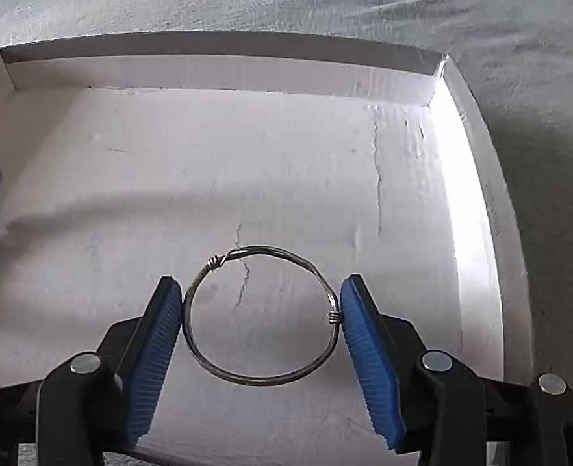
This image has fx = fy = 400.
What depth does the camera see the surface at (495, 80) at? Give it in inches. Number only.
9.6

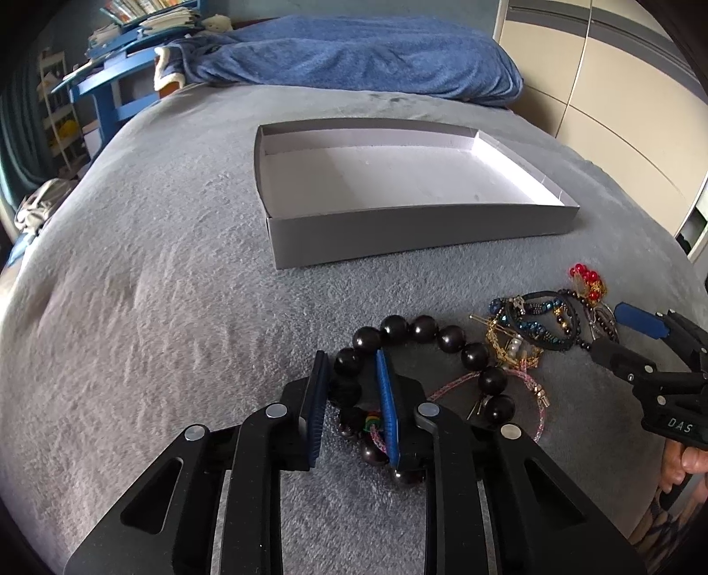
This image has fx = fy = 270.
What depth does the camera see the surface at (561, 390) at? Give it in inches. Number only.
4.5

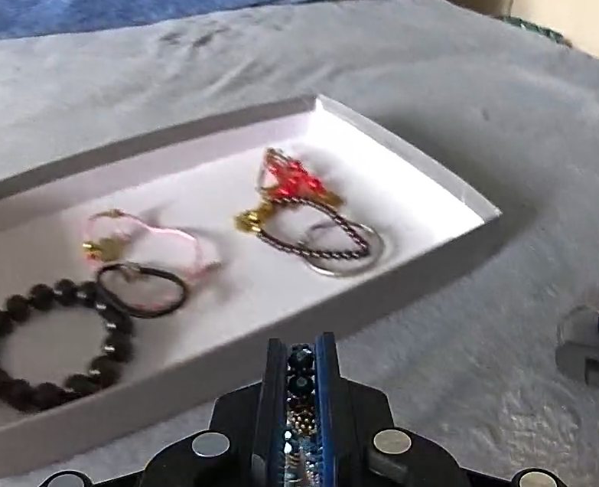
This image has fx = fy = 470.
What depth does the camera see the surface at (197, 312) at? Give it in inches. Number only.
9.3

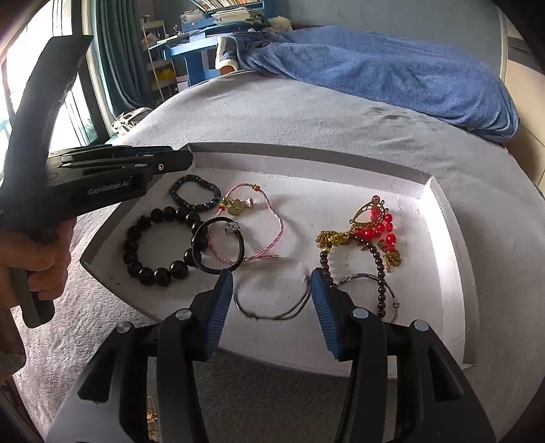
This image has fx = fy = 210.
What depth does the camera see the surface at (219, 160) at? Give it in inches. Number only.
9.5

